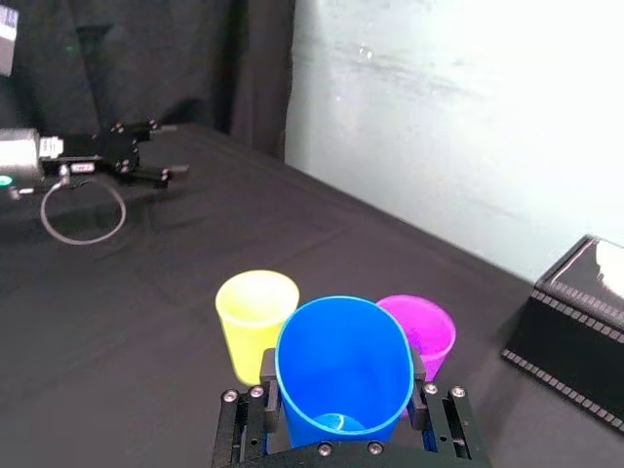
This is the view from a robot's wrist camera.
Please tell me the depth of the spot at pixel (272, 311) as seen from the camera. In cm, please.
34 cm
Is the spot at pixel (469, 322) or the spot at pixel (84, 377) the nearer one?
the spot at pixel (84, 377)
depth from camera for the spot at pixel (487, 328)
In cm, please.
40 cm
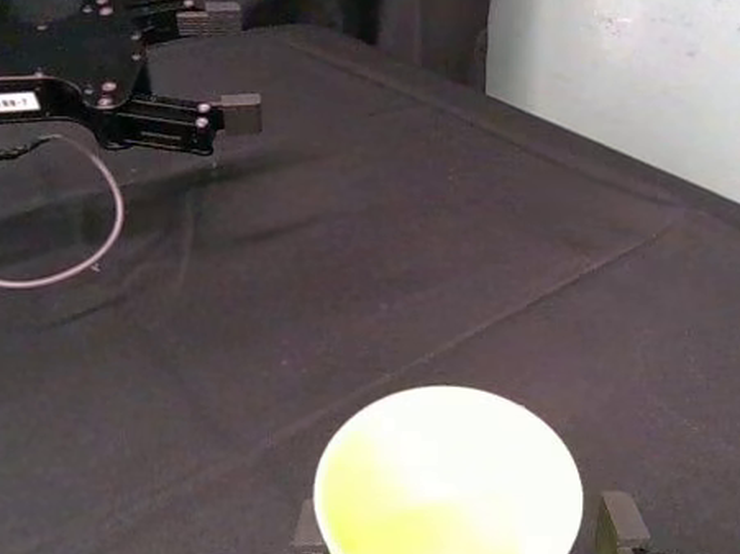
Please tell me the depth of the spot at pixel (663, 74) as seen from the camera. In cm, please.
72 cm
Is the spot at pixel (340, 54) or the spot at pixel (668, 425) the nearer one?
the spot at pixel (668, 425)
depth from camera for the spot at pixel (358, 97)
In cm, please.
60 cm
